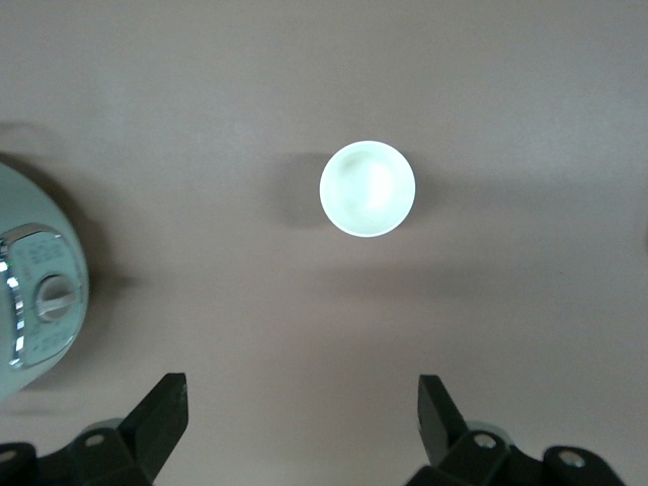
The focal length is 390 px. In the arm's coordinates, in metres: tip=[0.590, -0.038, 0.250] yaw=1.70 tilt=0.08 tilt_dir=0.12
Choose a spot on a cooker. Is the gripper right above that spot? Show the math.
Cooker: pixel (34, 293)
Going straight down, the gripper lands at: (317, 265)
Gap right in the image: about -0.225 m
Gap up in the image: about 0.003 m
Image right, in the arm's axes = (cos(yaw), sin(yaw)) = (cos(1.70), sin(1.70)) = (-0.129, 0.992)
Image up, in the arm's axes = (-sin(yaw), cos(yaw)) = (-0.992, -0.129)
Move = gap right * image right + gap up * image up = -0.225 * (-0.129, 0.992) + 0.003 * (-0.992, -0.129) = (0.026, -0.224) m
Target = tip + move = (0.590, -0.038) + (0.026, -0.224) = (0.616, -0.262) m
Length of the move = sqrt(0.026^2 + (-0.224)^2) = 0.226 m
Lined up (within 0.02 m)? 0.226 >= 0.02, so no
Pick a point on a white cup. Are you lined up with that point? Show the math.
White cup: pixel (368, 190)
Going straight down, the gripper lands at: (317, 265)
Gap right in the image: about 0.052 m
Gap up in the image: about 0.077 m
Image right, in the arm's axes = (cos(yaw), sin(yaw)) = (cos(1.70), sin(1.70)) = (-0.129, 0.992)
Image up, in the arm's axes = (-sin(yaw), cos(yaw)) = (-0.992, -0.129)
Move = gap right * image right + gap up * image up = 0.052 * (-0.129, 0.992) + 0.077 * (-0.992, -0.129) = (-0.083, 0.042) m
Target = tip + move = (0.590, -0.038) + (-0.083, 0.042) = (0.507, 0.004) m
Length of the move = sqrt((-0.083)^2 + 0.042^2) = 0.093 m
Lined up (within 0.02 m)? 0.093 >= 0.02, so no
